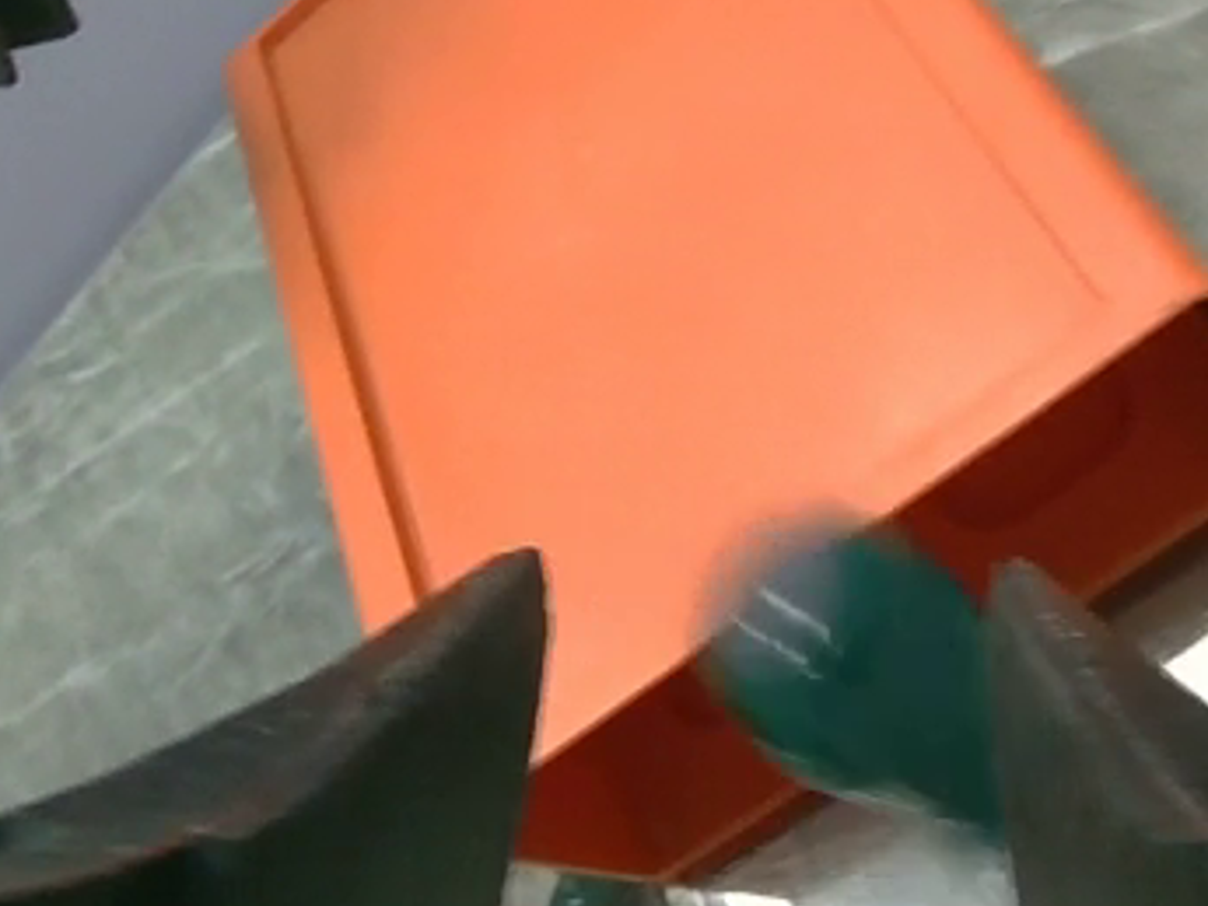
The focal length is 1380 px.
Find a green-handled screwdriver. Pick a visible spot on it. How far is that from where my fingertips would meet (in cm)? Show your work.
Where the fingertips would meet: pixel (758, 590), depth ≈ 14.9 cm
Green-handled screwdriver: pixel (863, 666), depth ≈ 22.0 cm
Forward = object depth - fingertip depth = 22.0 - 14.9 = 7.1 cm
Right of the fingertips ≈ 1.4 cm
Down from the fingertips ≈ 2.1 cm
Distance = √(forward² + right² + down²) = √(7.1² + 1.4² + 2.1²) = 7.5 cm
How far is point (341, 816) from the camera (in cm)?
8.9
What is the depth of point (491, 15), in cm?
31.9
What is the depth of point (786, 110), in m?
0.261
